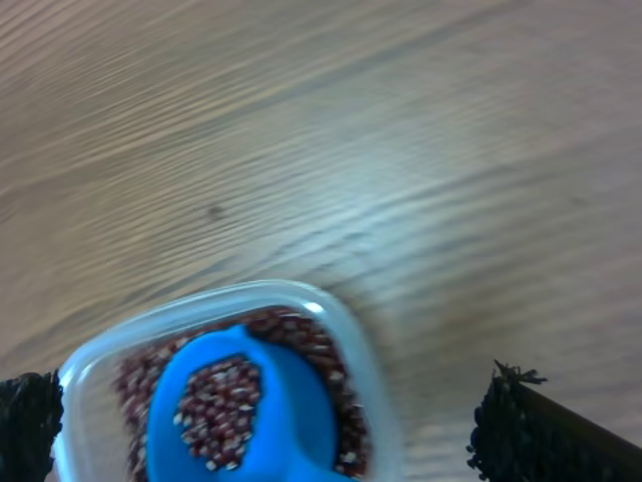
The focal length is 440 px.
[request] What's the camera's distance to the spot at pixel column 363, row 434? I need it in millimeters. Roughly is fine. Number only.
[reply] 203
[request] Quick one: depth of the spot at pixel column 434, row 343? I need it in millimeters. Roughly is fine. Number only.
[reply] 241
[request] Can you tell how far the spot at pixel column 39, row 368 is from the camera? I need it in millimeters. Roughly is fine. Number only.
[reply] 284
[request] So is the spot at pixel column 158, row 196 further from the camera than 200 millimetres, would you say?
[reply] Yep
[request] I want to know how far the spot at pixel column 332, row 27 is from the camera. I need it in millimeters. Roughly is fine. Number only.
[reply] 260
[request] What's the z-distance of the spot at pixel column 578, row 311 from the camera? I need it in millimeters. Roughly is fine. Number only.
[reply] 231
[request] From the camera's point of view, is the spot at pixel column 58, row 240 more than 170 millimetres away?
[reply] Yep
